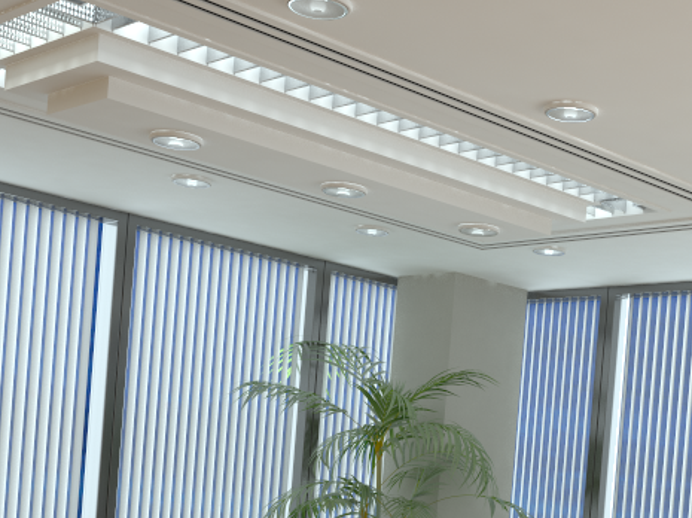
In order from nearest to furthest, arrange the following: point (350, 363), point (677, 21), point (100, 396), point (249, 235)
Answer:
1. point (677, 21)
2. point (100, 396)
3. point (249, 235)
4. point (350, 363)

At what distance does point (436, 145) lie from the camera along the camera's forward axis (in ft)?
20.6

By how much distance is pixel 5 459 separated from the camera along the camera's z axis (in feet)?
26.2

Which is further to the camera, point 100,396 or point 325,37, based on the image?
point 100,396

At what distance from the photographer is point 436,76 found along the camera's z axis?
5276mm

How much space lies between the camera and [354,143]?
6.02 metres

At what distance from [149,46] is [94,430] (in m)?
3.70

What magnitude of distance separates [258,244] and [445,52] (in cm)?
440

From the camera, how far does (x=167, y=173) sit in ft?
24.2

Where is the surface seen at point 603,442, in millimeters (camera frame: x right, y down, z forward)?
(1854, 1299, 9331)

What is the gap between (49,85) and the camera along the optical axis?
5.59m

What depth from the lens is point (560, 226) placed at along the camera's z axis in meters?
7.73

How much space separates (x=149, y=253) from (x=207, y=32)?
3935 mm

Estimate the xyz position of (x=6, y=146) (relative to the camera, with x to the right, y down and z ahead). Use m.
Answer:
(-1.73, -0.55, 7.15)

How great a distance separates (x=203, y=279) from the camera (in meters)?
9.04

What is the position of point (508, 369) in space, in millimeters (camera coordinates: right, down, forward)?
(1217, 818, 9876)

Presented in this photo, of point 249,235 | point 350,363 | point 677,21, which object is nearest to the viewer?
point 677,21

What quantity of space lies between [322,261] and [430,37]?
4.83 m

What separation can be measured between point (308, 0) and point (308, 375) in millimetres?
5152

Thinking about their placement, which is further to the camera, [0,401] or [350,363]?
[350,363]

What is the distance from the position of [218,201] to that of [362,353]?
211 cm

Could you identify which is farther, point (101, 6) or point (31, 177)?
point (31, 177)

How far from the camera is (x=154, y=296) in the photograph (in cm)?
883
